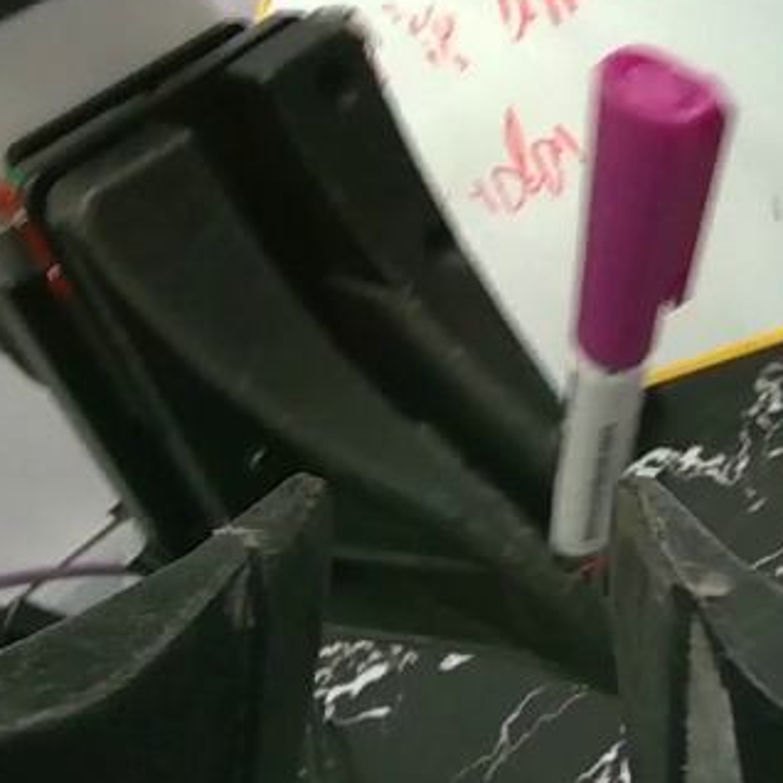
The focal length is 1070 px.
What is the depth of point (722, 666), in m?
0.080
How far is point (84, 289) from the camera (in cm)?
16.2
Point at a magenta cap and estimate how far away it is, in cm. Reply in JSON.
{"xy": [661, 114], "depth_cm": 10.5}
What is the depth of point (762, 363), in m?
0.519
